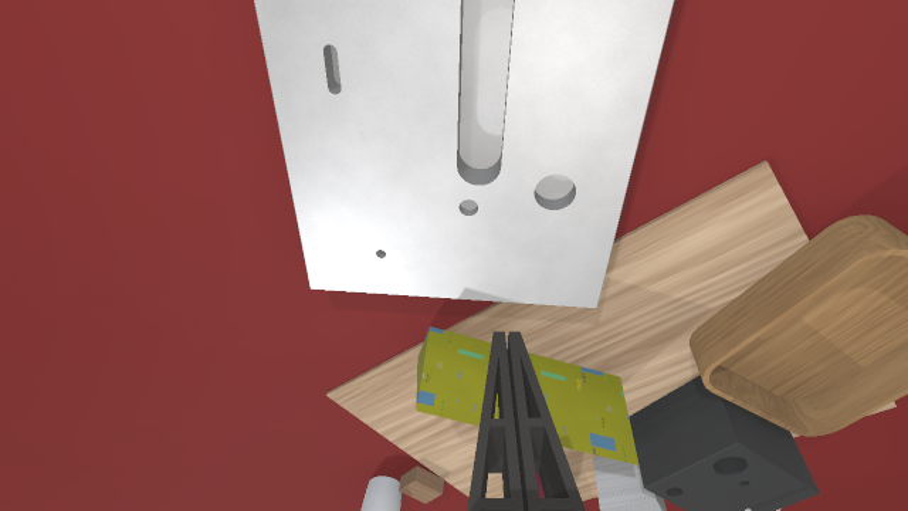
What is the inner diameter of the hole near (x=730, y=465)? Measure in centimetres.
2.1 cm.
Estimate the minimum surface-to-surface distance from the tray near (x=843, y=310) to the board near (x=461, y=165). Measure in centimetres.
7.6 cm.
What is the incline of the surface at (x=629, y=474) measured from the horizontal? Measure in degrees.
90 degrees.
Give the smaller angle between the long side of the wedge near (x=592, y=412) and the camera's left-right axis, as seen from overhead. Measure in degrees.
16 degrees.
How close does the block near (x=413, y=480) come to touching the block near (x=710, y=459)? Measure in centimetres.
17.6 cm.
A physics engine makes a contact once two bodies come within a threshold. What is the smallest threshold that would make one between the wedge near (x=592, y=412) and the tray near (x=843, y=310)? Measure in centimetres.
5.1 cm.
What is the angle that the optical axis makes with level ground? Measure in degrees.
52 degrees.
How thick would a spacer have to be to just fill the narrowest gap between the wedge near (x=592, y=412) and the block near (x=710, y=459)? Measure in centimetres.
2.7 cm.
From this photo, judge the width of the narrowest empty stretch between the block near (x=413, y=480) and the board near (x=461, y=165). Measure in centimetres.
21.4 cm.
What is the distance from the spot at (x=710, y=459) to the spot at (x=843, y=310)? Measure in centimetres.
11.9 cm.
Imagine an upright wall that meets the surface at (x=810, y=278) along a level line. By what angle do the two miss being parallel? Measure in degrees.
0 degrees.
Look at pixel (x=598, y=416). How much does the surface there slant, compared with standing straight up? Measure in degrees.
0 degrees.
